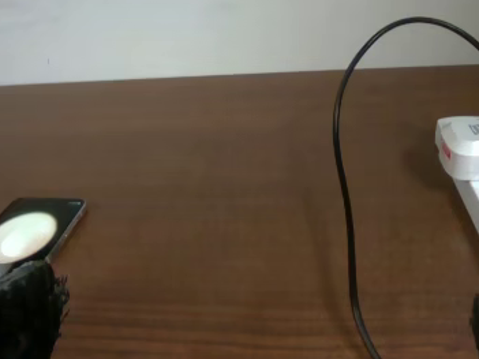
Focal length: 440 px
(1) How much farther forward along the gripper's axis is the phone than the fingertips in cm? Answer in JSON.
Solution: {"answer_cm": 21.4}
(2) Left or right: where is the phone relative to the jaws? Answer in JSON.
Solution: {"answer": "left"}
